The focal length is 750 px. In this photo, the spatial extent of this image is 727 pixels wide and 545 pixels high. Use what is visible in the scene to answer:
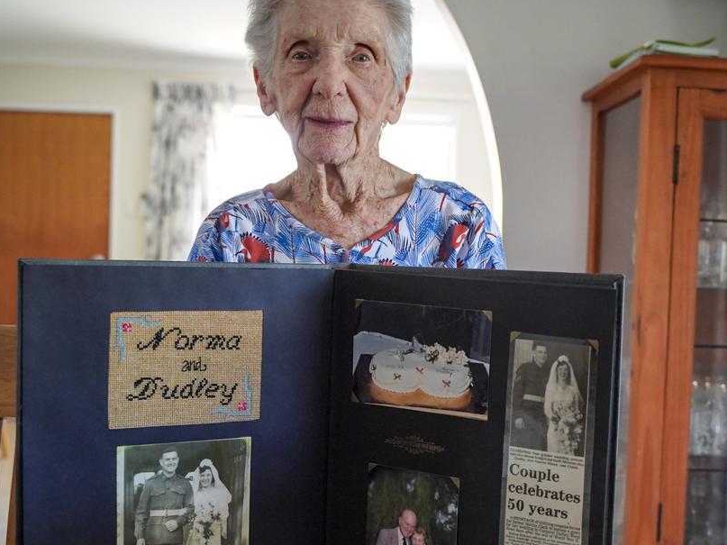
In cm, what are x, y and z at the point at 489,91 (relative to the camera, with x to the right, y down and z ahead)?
(34, -49, 205)

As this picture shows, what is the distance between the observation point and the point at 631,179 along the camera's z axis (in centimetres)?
189

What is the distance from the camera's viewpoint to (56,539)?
549 millimetres

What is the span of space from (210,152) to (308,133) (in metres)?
5.47

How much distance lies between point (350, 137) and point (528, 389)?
48 cm

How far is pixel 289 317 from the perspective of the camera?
0.61 m

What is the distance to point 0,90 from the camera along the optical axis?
6.04m

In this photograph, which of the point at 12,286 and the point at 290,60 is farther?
the point at 12,286

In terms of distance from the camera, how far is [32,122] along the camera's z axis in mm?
6080

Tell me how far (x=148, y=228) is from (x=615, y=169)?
187 inches

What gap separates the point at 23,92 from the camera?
19.8ft

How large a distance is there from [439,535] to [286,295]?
224 mm

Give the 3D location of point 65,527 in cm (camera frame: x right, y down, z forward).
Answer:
(-22, 19, 55)

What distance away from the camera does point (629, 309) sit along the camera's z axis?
73.7 inches

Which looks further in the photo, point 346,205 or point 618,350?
point 346,205

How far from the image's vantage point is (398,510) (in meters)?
0.59

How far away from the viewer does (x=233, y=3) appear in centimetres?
455

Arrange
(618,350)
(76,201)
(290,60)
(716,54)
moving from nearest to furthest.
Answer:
(618,350) → (290,60) → (716,54) → (76,201)

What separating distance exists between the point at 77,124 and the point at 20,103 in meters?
0.46

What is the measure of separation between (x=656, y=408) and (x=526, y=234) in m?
0.57

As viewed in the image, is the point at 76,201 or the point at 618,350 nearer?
the point at 618,350

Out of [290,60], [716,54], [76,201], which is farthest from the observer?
[76,201]

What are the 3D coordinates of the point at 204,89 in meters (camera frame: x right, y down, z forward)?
(-1.27, -1.47, 6.15)
